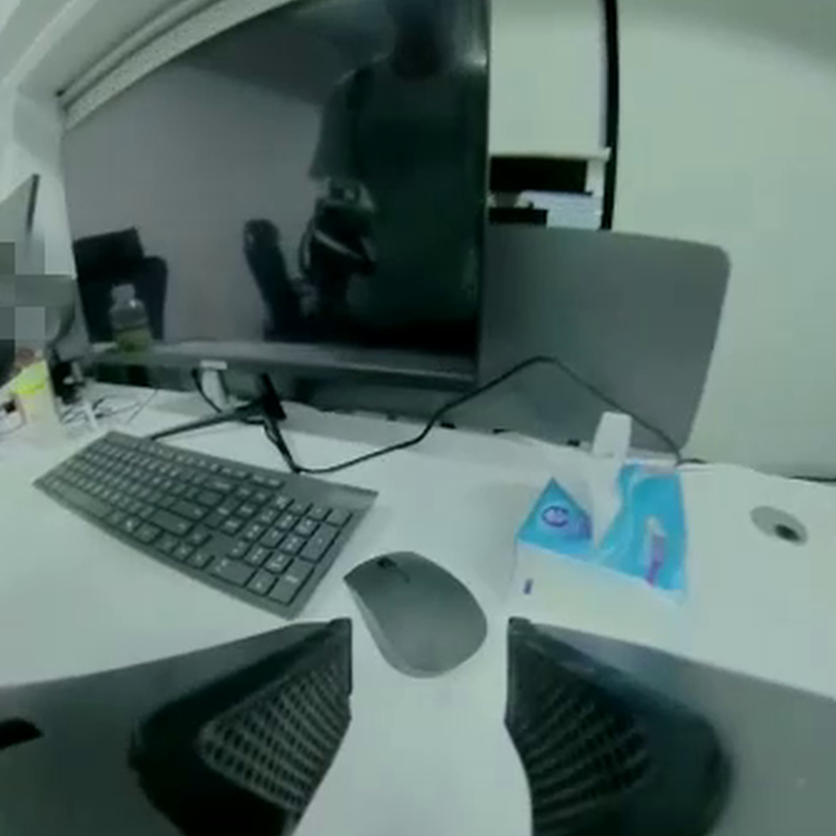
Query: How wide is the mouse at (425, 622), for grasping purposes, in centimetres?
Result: Something like 6.3 centimetres.
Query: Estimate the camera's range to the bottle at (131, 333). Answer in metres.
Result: The depth is 0.429 metres.
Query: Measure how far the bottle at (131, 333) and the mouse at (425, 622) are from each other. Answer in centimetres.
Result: About 53.2 centimetres.
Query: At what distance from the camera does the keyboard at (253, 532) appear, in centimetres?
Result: Its depth is about 27.5 centimetres.
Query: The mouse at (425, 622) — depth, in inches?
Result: I'd say 8.0 inches.
